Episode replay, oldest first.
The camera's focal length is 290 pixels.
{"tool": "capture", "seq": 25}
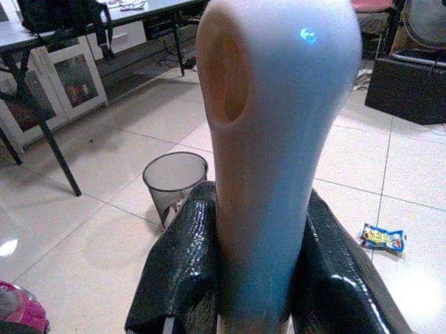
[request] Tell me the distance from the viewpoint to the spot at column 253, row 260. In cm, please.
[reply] 6.1 centimeters.
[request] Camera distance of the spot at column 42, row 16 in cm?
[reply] 100.4 centimeters.
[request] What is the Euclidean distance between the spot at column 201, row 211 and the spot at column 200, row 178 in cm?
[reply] 92.7 centimeters.
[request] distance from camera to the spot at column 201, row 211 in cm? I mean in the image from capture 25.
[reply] 6.7 centimeters.
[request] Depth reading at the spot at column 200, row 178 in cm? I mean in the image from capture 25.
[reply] 99.1 centimeters.
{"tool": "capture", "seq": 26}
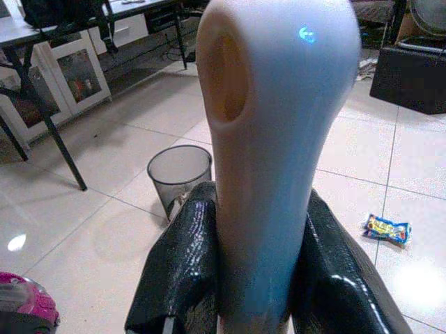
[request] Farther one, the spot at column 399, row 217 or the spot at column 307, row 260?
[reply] The spot at column 399, row 217.
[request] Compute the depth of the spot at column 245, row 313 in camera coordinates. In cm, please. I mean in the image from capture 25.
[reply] 6.7 centimeters.
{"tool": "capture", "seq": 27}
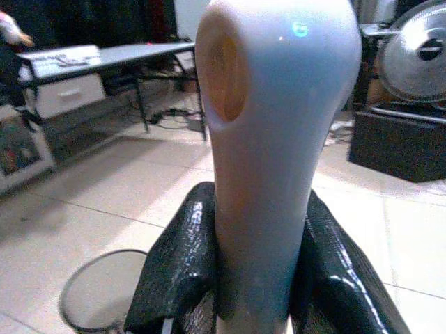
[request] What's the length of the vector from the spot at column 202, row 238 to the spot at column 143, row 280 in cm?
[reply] 1.5 centimeters.
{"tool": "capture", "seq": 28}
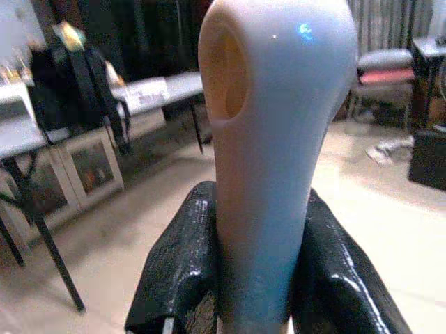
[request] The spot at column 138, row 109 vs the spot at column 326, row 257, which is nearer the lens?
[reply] The spot at column 326, row 257.
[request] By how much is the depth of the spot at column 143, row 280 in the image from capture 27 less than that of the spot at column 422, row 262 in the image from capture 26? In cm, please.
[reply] 83.8 centimeters.
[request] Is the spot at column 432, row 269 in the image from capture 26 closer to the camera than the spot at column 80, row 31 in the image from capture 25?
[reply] Yes.
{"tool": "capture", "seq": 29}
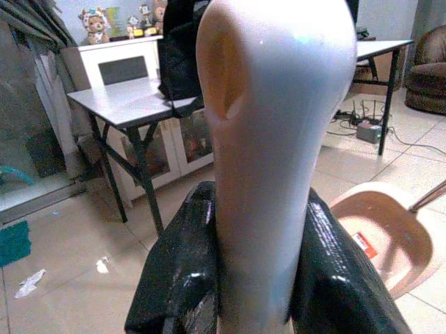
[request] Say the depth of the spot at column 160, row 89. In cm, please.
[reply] 84.7 centimeters.
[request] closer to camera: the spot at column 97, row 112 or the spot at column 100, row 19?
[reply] The spot at column 97, row 112.
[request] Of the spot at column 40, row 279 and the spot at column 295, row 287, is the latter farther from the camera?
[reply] No.
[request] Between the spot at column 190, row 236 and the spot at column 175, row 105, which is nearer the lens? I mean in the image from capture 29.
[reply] The spot at column 190, row 236.
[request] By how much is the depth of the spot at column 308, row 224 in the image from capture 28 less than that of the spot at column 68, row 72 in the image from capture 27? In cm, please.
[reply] 95.8 centimeters.
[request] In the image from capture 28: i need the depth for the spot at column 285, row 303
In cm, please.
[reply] 6.9 centimeters.
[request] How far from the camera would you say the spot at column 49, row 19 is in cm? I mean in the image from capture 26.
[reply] 101.7 centimeters.
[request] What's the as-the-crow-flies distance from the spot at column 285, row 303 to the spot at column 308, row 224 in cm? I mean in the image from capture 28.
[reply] 2.0 centimeters.
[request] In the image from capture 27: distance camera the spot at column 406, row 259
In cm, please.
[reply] 98.5 centimeters.
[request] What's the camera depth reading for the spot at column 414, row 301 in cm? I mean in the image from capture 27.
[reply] 85.9 centimeters.
